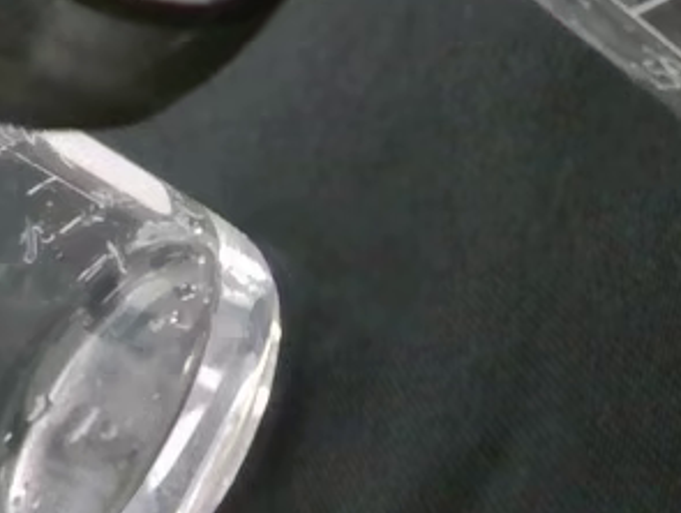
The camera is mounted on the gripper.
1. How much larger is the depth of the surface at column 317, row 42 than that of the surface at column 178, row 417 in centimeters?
5.3 cm
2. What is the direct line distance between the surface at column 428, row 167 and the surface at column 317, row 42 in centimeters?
5.4 cm
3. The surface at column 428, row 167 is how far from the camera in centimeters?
19.0 cm
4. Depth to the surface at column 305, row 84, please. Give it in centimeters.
23.1 cm
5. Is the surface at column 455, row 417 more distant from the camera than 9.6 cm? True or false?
true
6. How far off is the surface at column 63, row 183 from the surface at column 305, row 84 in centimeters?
6.2 cm
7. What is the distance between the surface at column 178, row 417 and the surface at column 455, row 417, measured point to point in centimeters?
4.1 cm
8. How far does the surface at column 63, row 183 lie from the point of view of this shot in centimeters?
17.9 cm
